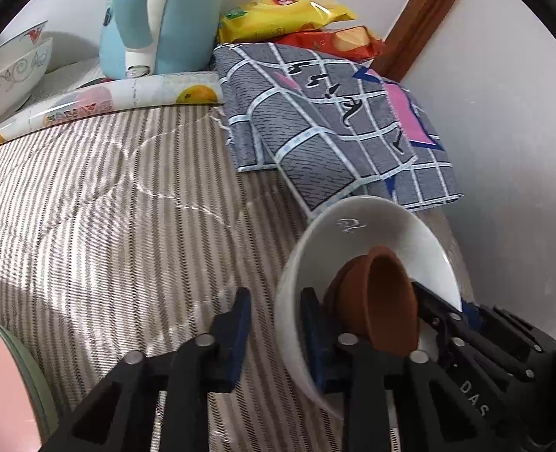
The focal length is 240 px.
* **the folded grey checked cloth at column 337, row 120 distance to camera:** 7.5 inches
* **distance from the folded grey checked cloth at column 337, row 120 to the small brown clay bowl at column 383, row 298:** 5.9 inches
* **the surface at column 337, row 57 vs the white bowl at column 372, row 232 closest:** the white bowl at column 372, row 232
